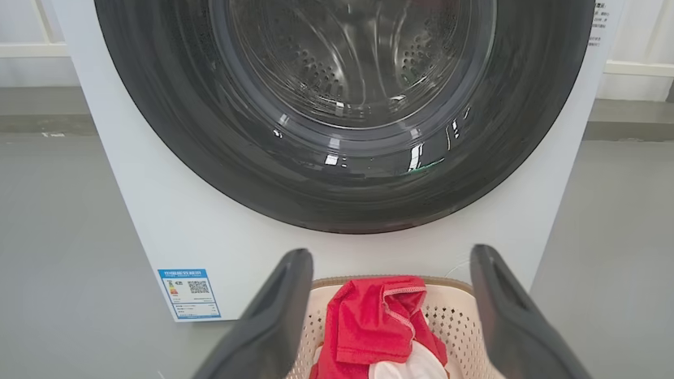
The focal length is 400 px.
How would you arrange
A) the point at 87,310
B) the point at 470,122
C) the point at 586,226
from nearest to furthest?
1. the point at 470,122
2. the point at 87,310
3. the point at 586,226

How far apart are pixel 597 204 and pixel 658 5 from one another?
2.520 feet

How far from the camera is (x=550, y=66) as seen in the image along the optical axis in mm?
436

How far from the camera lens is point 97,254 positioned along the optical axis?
31.63 inches

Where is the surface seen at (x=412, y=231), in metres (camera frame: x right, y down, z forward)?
(0.115, 0.064, 0.583)

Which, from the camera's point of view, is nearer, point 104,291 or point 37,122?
point 104,291

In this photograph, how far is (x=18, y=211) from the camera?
899 millimetres

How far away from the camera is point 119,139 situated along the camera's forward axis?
0.501m

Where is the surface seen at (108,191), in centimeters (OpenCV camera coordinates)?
(-51.0, 0.8, 97.7)

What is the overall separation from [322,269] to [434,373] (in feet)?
0.813

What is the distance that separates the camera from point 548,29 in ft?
1.382

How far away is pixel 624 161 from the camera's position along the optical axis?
1.281 meters

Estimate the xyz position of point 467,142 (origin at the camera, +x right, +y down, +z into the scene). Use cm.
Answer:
(17.0, -6.2, 49.9)

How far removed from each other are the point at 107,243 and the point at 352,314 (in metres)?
0.554

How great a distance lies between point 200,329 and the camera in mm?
651

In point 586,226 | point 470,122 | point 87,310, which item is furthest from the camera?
point 586,226

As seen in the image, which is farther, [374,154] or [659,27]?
[659,27]

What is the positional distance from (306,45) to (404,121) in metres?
0.151

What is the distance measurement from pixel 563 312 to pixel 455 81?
0.520 meters

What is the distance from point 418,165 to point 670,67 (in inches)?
54.58

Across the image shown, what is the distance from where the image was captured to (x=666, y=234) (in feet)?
3.069

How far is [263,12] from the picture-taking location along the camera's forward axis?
0.466 meters
